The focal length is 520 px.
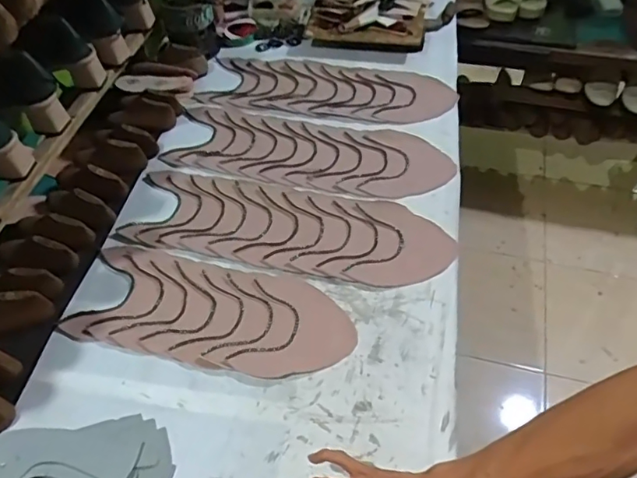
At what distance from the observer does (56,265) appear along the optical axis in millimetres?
808

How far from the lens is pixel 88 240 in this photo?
83.0 centimetres

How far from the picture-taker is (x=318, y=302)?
0.775 m

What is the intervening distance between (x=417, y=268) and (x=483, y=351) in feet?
2.828

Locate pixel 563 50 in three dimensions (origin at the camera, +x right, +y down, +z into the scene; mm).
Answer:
(662, -508, 1402)

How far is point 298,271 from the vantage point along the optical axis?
2.638 ft

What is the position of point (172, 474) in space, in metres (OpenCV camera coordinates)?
(-0.177, 0.285, 0.628)

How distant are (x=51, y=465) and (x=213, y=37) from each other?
3.012 feet

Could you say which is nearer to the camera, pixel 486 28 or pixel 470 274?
pixel 486 28

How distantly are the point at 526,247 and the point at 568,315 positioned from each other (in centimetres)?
25.8

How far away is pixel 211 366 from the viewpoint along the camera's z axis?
716 millimetres

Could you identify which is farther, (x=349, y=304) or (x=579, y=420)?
(x=349, y=304)

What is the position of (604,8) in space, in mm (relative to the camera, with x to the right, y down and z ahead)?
(823, -664, 1492)

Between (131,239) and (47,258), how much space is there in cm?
12.6

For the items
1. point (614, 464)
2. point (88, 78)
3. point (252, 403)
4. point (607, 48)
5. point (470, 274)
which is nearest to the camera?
point (614, 464)

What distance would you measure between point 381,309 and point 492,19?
105.6 centimetres

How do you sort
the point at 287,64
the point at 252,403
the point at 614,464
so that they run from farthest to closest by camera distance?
1. the point at 287,64
2. the point at 252,403
3. the point at 614,464

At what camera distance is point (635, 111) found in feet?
5.224

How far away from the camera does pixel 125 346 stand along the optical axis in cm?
73.6

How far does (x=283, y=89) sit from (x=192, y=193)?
0.316 m

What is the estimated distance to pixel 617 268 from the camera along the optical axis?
67.93 inches

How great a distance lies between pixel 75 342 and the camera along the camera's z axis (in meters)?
0.746

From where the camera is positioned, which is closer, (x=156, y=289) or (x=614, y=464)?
(x=614, y=464)
